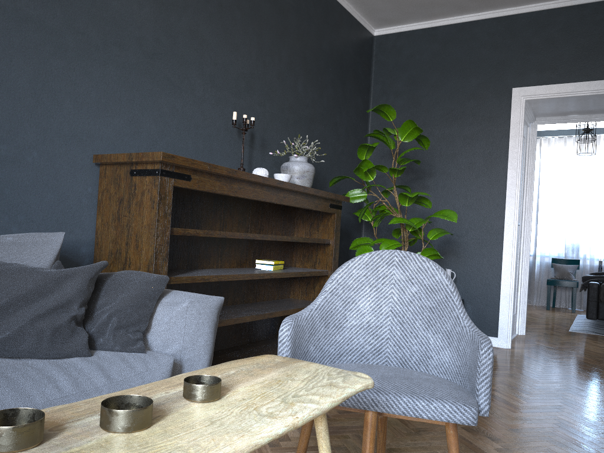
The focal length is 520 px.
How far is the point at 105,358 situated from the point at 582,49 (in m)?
4.46

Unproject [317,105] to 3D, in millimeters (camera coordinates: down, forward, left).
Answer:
(-1086, 4382, -131)

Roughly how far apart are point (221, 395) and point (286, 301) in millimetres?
2922

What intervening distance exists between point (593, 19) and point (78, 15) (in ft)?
13.2

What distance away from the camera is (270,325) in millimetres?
3841

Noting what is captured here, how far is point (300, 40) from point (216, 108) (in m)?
1.22

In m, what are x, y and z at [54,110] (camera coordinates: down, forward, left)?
(-0.55, 2.33, 1.10)

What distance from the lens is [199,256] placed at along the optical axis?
3134mm

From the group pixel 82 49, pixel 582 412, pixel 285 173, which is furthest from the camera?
pixel 285 173

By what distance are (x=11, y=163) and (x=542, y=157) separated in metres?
8.38

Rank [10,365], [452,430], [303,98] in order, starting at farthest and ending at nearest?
[303,98], [452,430], [10,365]

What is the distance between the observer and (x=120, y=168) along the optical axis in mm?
2451

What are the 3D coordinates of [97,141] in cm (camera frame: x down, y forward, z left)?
(-45, 253, 99)

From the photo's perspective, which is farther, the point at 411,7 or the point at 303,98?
the point at 411,7

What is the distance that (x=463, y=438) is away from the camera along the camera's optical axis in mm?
2296

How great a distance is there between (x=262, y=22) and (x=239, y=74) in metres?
0.49

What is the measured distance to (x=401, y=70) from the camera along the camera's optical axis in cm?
516

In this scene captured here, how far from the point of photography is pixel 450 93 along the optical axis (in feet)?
16.1

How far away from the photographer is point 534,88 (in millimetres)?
4507

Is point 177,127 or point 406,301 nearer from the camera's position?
point 406,301

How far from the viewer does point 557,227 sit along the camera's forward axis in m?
8.52

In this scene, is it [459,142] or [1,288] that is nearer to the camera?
[1,288]

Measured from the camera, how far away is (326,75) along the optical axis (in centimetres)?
449
